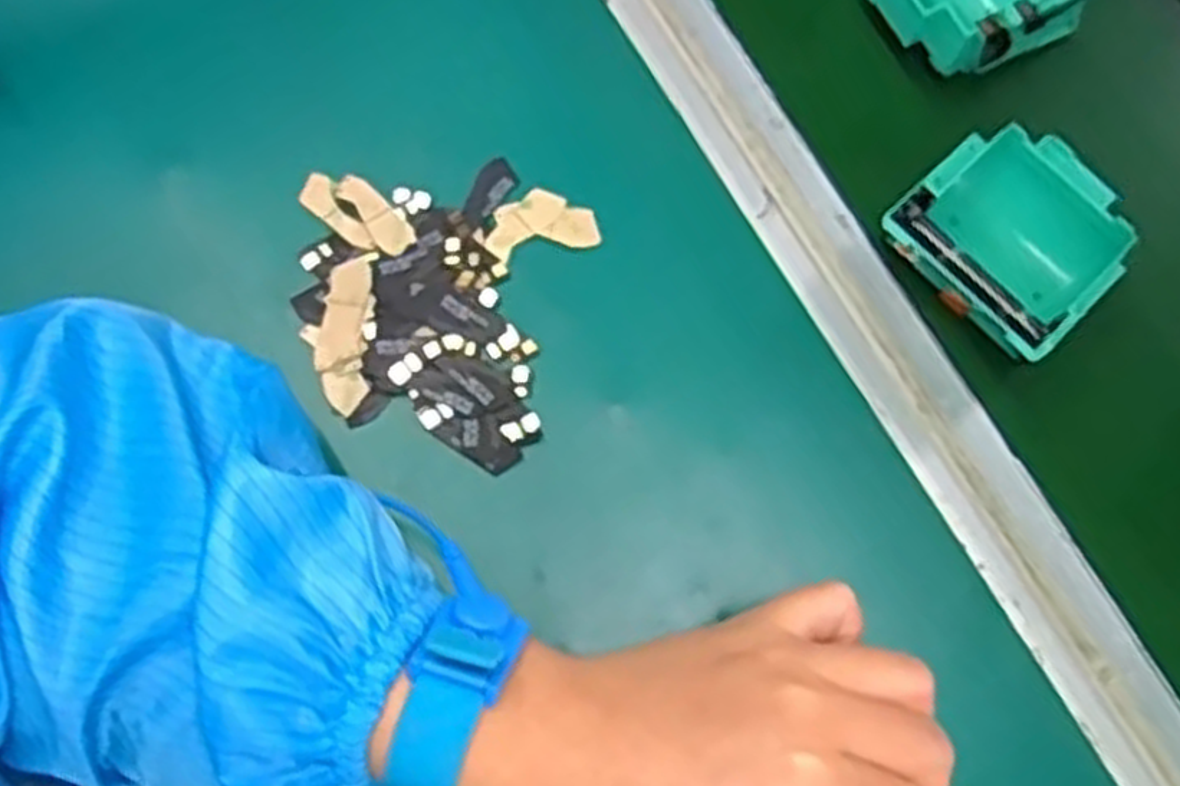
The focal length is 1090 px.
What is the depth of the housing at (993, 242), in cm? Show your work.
Edge pixels: (941, 160), (1095, 306)
True size ≈ 7.7 cm
Size in pixels = √((1095 - 941)² + (306 - 160)²) = 212 px
Depth = focal length × true size / size in pixels = 1090 × 7.7 / 212 = 39.6 cm
